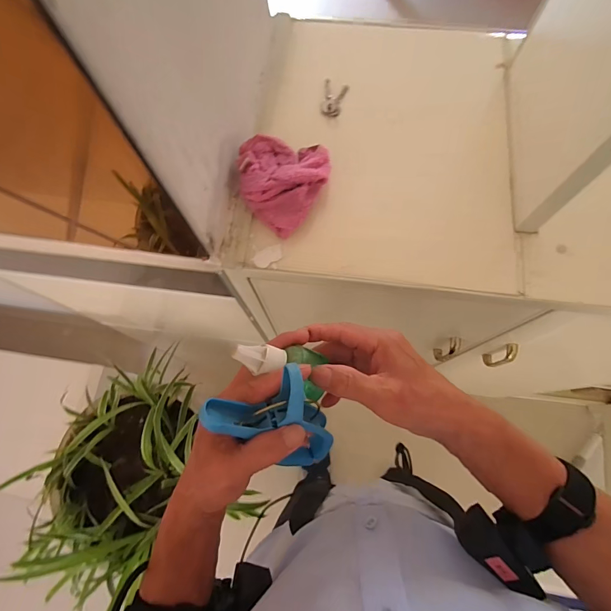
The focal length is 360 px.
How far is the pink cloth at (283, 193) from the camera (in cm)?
40.2
